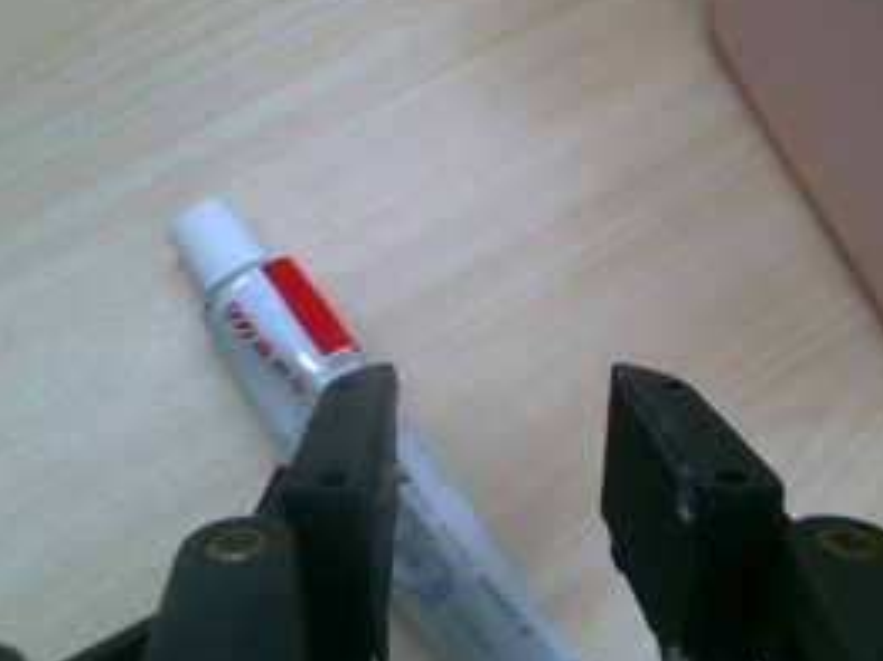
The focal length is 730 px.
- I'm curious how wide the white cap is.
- 1.2cm
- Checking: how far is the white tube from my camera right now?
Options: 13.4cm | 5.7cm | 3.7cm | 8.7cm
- 13.4cm
